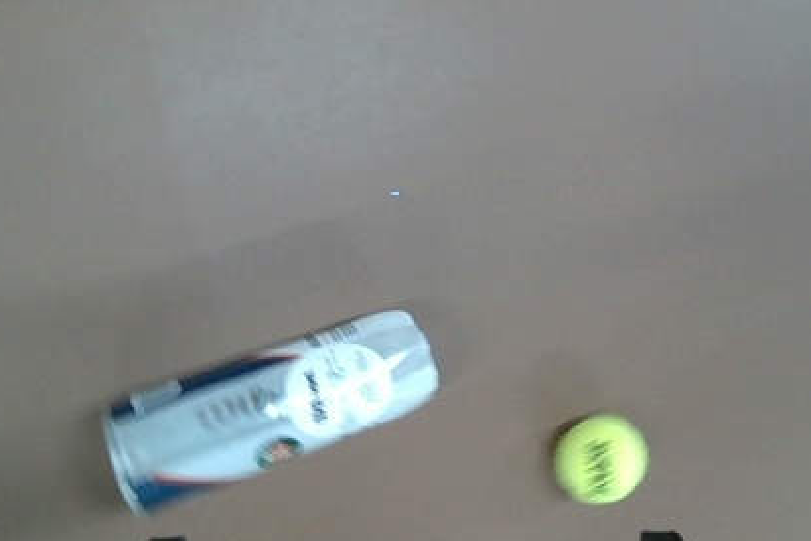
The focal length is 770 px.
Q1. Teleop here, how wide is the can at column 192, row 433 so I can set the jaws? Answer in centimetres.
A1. ~7.4 centimetres.

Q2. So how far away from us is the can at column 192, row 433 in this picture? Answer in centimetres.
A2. ~47.2 centimetres.

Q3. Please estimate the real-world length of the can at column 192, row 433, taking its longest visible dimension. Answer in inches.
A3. ~8.3 inches.

